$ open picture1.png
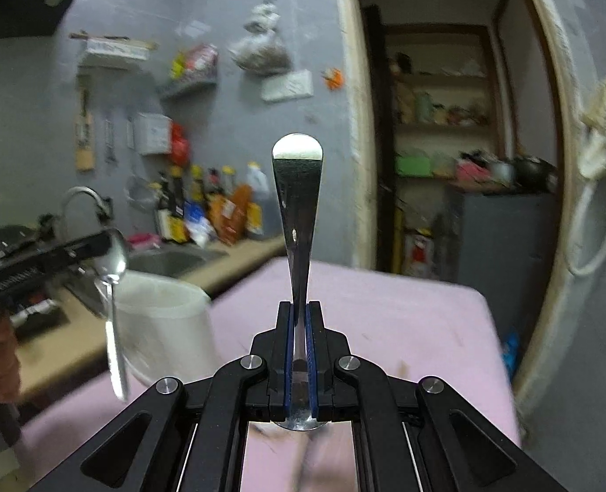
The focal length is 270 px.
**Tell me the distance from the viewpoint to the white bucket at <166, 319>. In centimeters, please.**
Approximately 21.8cm

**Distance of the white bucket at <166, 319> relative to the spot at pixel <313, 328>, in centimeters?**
Approximately 17.7cm

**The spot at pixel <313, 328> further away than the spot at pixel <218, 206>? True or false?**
False

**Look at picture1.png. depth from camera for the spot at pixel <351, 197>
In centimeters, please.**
Approximately 81.5cm

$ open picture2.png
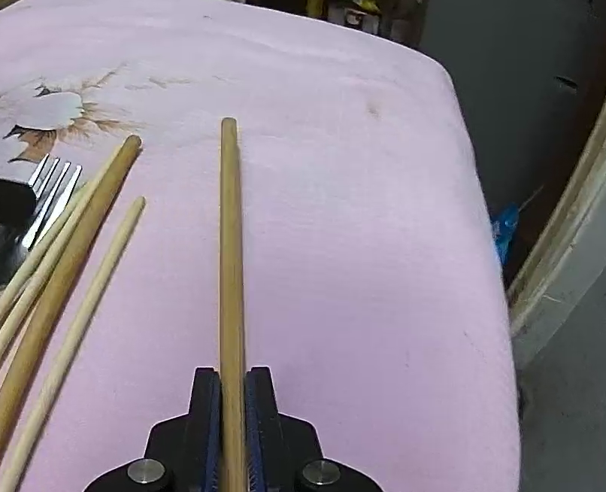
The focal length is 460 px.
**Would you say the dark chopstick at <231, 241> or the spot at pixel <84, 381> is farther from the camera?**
The dark chopstick at <231, 241>

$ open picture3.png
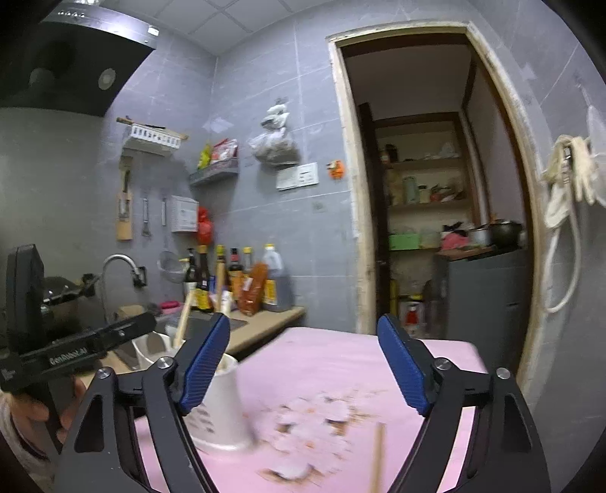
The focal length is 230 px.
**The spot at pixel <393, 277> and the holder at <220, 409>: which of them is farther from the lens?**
The spot at pixel <393, 277>

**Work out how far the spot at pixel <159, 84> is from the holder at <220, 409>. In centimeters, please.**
Approximately 133.8cm

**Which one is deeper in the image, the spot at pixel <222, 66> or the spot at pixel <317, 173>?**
The spot at pixel <222, 66>

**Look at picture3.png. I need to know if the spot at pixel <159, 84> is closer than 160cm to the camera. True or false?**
True

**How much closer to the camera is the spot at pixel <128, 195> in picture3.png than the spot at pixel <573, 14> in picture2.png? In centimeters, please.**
12.9cm

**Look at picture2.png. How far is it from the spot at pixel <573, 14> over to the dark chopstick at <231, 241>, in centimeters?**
Approximately 111.9cm

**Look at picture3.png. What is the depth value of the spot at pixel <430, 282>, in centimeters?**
Approximately 147.0cm

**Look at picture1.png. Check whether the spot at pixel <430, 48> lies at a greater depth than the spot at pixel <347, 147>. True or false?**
True

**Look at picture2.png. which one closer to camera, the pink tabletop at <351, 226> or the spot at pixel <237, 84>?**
The pink tabletop at <351, 226>

